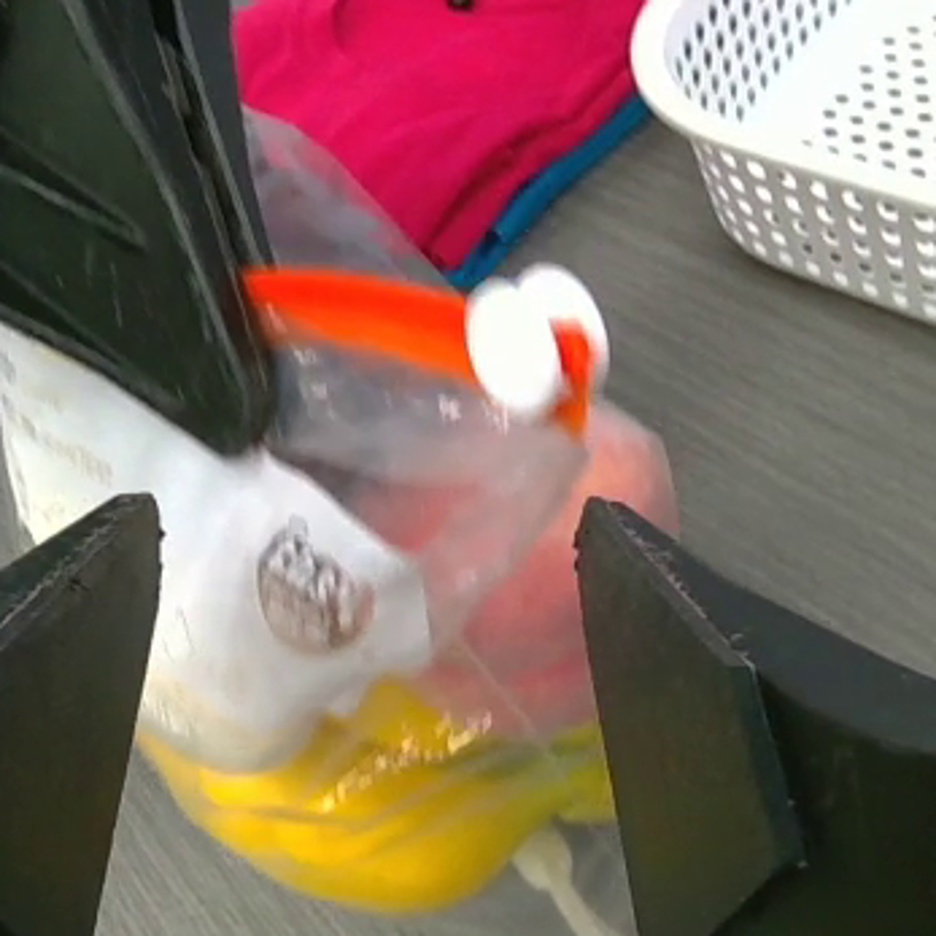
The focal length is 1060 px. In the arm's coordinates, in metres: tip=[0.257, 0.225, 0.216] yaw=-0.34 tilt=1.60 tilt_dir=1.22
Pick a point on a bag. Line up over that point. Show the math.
Bag: pixel (368, 716)
Spot straight below the gripper: (380, 564)
Error right in the picture: about -0.020 m
Error up in the picture: about 0.005 m, after correcting for the viewing angle (in raw pixels, the point is below the landing spot)
Picture right, in the arm's axes = (cos(yaw), sin(yaw)) = (cos(-0.34), sin(-0.34)) = (0.943, -0.333)
Picture up, in the arm's axes = (-sin(yaw), cos(yaw)) = (0.333, 0.943)
Move = error right * picture right + error up * picture up = -0.020 * (0.943, -0.333) + 0.005 * (0.333, 0.943) = (-0.017, 0.011) m
Goal = tip + move = (0.257, 0.225) + (-0.017, 0.011) = (0.240, 0.236) m
Distance to move = sqrt((-0.017)^2 + 0.011^2) = 0.02025 m
Already lined up (within 0.02 m)? 0.02025 >= 0.02, so no
